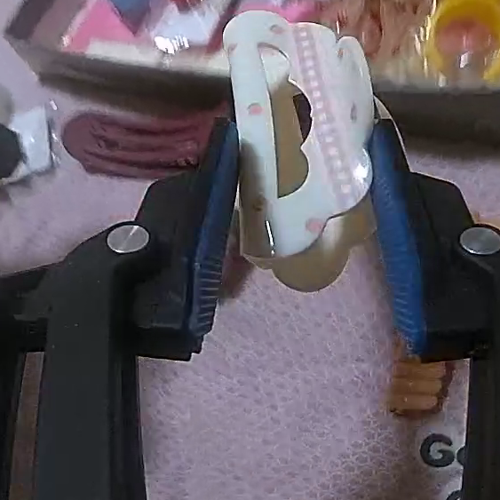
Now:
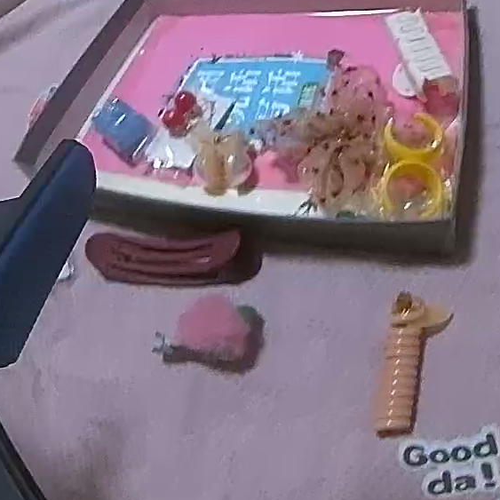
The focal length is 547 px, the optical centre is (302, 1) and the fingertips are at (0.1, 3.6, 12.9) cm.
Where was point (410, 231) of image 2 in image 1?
[468, 107]
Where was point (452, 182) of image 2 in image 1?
out of view
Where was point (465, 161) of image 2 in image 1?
out of view
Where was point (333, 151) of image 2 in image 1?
out of view
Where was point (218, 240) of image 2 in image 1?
[211, 117]
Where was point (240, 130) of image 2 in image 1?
out of view
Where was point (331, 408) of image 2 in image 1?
[332, 365]
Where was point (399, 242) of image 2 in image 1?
[451, 123]
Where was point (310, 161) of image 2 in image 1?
[338, 8]
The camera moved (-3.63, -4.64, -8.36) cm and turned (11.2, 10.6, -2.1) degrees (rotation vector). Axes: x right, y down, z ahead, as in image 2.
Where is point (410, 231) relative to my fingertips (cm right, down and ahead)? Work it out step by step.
Match in image 1: (468, 107)
Lens distortion: too large to triangulate
Estimated depth ≈ 26.3 cm
Right of the camera ≈ 5.6 cm
Down from the camera ≈ 11.9 cm
Offset = (right, down, depth) - fingertips = (5.6, 11.9, 26.3) - (0.1, 3.6, 12.9) = (5.5, 8.3, 13.4) cm
Would the fingertips close on that exact spot? no
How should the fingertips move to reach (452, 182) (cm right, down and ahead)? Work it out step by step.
Match in image 1: out of view, so can't triangulate
Estimated depth ≈ 29.0 cm
Right of the camera ≈ 8.5 cm
Down from the camera ≈ 10.2 cm
Offset = (right, down, depth) - fingertips = (8.5, 10.2, 29.0) - (0.1, 3.6, 12.9) = (8.4, 6.6, 16.1) cm
Would the fingertips close on that exact spot? no
